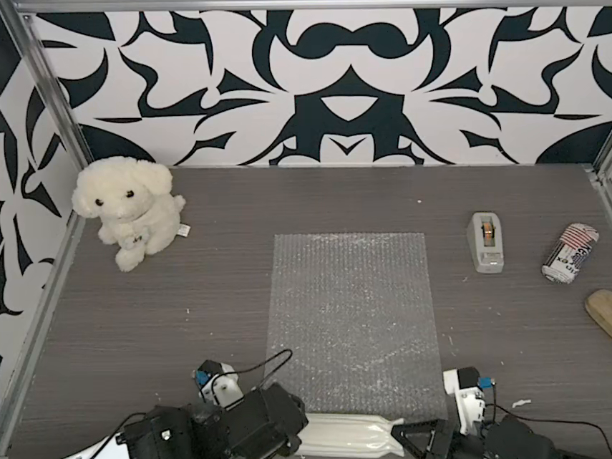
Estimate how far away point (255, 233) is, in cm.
111.1
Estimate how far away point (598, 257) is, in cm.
108.5
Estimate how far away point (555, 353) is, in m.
0.949
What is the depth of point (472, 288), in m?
1.041
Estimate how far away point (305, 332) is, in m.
0.971
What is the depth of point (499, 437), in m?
0.623
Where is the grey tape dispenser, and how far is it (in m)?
(487, 231), 1.057 m
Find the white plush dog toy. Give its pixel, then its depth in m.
(142, 215), 0.997 m
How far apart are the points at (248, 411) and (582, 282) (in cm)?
74.1
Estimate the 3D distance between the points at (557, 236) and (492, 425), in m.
0.566
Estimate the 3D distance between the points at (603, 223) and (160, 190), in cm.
89.7
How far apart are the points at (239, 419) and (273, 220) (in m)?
0.615
